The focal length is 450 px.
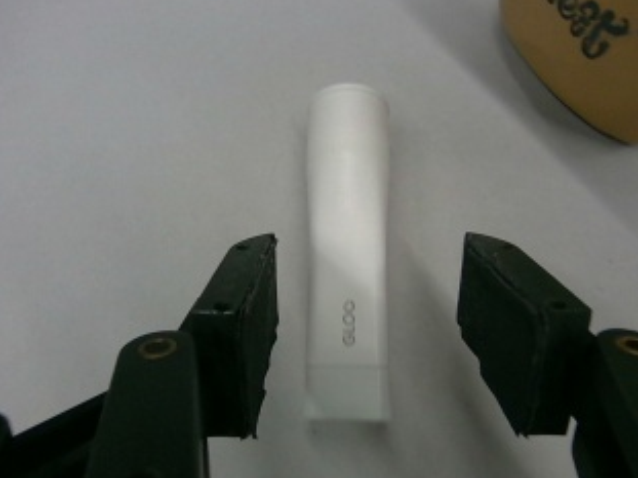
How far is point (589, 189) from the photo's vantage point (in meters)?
0.13

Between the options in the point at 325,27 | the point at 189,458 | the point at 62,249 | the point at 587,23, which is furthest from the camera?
the point at 325,27

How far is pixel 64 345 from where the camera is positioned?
129 millimetres

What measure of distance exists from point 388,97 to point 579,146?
0.06 meters

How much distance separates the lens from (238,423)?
0.237ft

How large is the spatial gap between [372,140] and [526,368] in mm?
82

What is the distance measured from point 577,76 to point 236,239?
0.11m

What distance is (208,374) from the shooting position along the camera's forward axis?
0.07m

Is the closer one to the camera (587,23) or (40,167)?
(587,23)

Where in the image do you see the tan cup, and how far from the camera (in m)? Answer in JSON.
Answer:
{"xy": [636, 54], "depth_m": 0.108}

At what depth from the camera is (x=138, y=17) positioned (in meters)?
0.17

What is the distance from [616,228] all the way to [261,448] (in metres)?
0.12

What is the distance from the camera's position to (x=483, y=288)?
8.5 centimetres

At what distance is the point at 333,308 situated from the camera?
118 mm

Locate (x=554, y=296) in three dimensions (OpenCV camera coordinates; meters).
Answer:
(0.038, 0.009, 0.071)

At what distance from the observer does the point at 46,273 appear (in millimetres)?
138

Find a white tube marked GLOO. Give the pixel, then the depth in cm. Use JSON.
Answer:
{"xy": [345, 269], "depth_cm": 12.1}

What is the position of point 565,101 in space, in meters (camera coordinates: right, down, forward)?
(0.078, -0.044, 0.138)

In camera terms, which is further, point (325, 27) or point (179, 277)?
point (325, 27)
